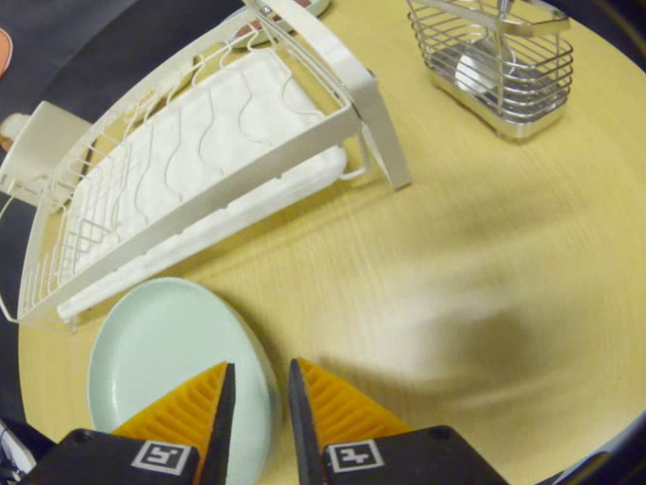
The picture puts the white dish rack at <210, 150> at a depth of 9.9 inches.
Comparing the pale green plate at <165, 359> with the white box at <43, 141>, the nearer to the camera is the pale green plate.
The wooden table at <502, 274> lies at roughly 5.3 inches from the camera.
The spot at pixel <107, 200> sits 11.8 inches from the camera.
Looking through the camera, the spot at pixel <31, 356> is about 13.2 inches away.
